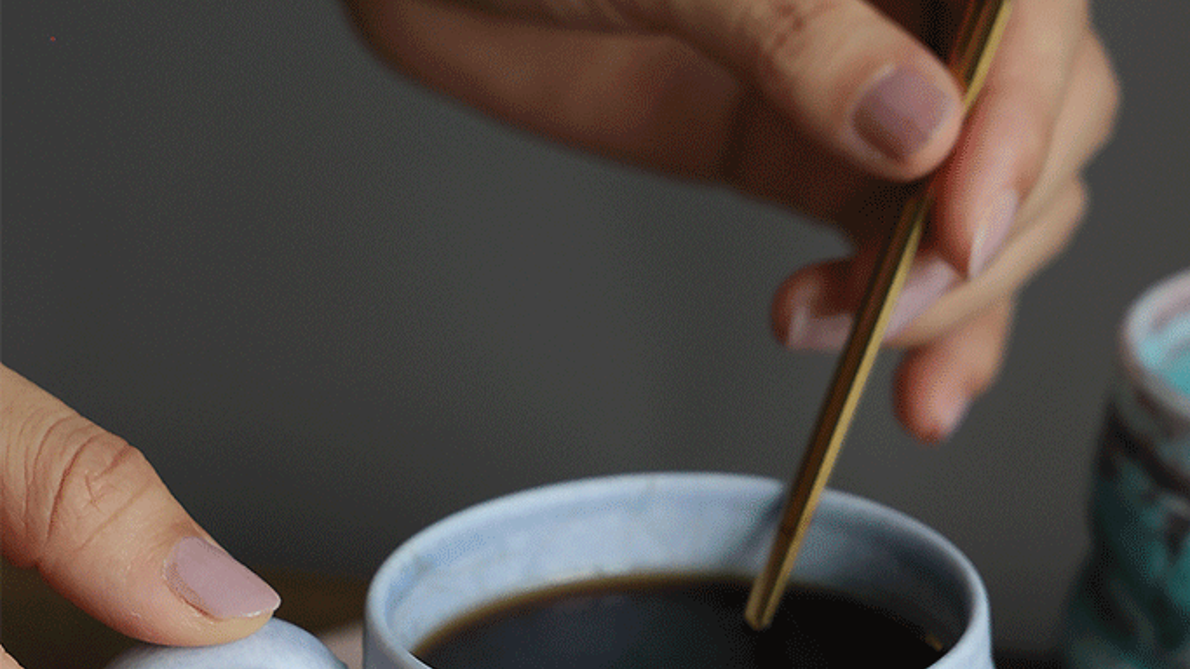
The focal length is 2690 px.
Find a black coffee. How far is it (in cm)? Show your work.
Pixel: (680, 647)
Opposite edges: (419, 650), (941, 650)
Apparent size = 941 - 419 = 522 px
True size ≈ 7.3 cm
Depth = focal length * true size / apparent size = 2690 * 7.3 / 522 = 37.6 cm
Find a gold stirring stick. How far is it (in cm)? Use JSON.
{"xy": [870, 323], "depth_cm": 41.8}
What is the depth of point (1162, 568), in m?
0.43
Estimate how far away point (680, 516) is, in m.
0.39
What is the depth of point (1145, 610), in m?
0.43
